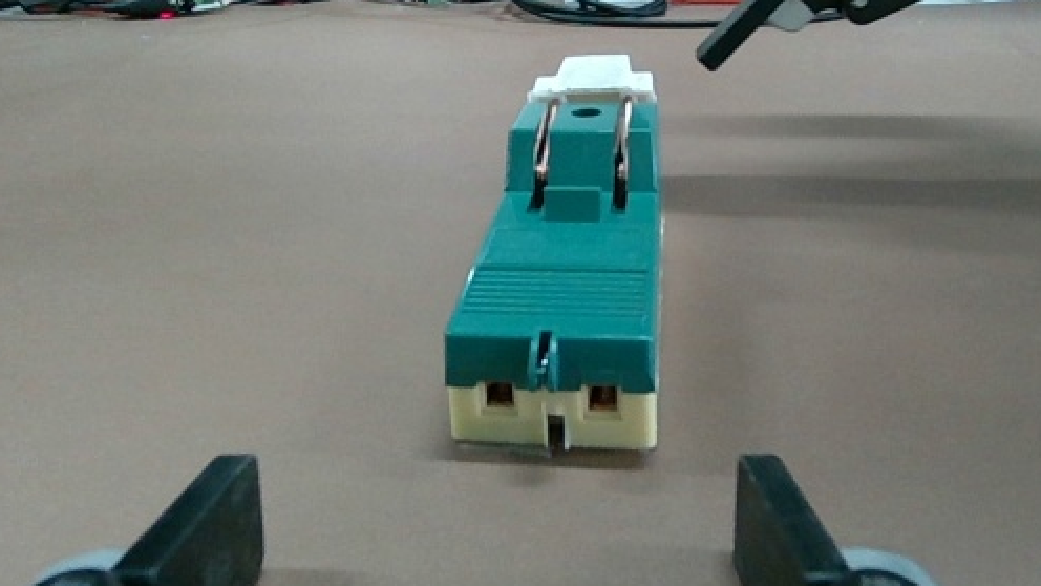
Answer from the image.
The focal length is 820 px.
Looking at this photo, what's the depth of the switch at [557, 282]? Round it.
0.18 meters
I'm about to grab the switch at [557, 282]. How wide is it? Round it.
0.04 meters
